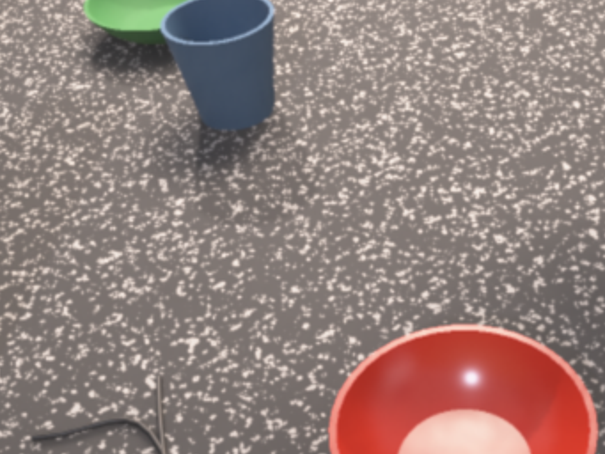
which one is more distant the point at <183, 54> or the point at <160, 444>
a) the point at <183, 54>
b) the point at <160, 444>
a
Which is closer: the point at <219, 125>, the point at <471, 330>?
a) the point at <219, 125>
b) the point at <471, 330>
b
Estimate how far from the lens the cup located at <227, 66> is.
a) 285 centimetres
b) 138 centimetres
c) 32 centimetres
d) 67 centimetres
d
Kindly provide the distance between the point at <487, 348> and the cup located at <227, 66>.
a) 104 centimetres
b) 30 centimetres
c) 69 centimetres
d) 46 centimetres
b
